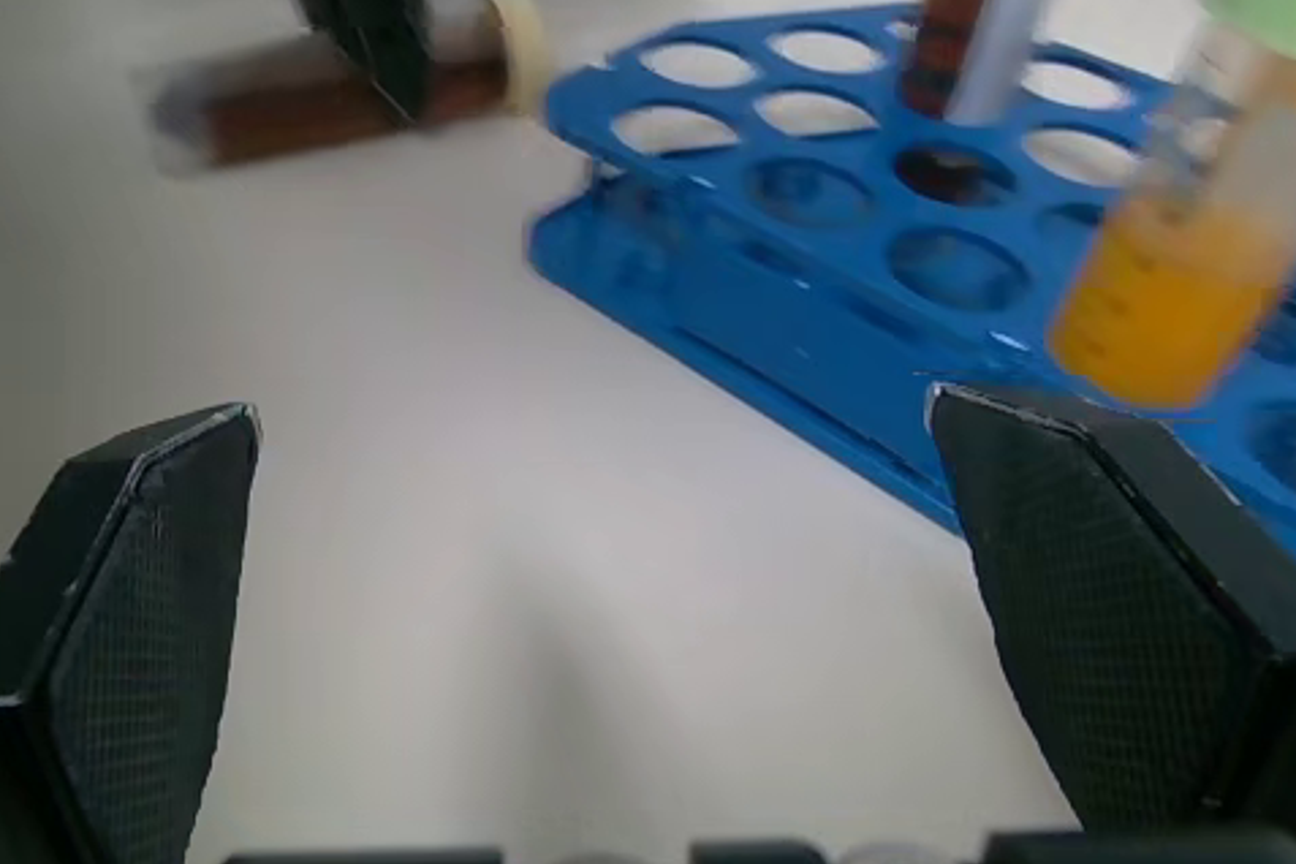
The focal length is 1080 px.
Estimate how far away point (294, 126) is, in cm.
29.0
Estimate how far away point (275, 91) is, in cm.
28.5
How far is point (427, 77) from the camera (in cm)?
29.2
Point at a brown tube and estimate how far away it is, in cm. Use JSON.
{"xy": [289, 99], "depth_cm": 28.6}
